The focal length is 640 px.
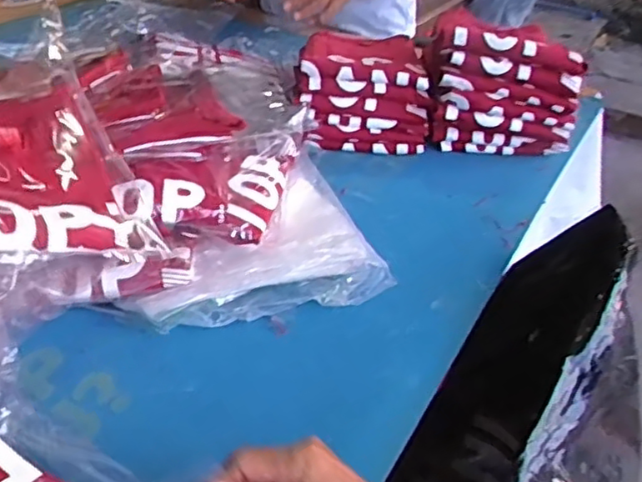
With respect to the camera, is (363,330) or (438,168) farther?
(438,168)

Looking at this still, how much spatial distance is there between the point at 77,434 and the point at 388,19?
3.707 feet

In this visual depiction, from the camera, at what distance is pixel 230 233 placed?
0.700 meters

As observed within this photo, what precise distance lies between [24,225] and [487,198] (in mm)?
572

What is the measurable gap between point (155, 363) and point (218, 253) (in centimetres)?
14.7

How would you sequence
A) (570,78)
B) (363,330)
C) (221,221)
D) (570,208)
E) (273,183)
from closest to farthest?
1. (363,330)
2. (221,221)
3. (273,183)
4. (570,78)
5. (570,208)

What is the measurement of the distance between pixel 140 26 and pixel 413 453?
83.4cm

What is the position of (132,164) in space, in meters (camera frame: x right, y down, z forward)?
(-0.211, -0.085, 0.715)

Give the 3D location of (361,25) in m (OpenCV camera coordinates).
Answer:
(0.085, -0.453, 1.341)

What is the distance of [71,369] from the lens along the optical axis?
57.5 cm

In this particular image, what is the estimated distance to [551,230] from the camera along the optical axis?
1.333 meters

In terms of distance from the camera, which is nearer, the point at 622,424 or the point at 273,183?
the point at 622,424

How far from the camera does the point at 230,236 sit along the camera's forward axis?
0.698 meters

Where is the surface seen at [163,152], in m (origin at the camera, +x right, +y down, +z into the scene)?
(-0.178, -0.101, 0.724)

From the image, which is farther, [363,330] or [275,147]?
[275,147]

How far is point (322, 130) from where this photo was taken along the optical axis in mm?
918

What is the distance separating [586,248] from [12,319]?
61.3 centimetres

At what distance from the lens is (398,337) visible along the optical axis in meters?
0.601

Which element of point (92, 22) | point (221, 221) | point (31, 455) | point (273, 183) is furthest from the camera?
point (92, 22)

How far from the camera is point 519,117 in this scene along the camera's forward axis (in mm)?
892

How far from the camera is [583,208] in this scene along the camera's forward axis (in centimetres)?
127.6

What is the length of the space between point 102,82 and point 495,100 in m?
0.526

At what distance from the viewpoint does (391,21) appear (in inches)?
54.45
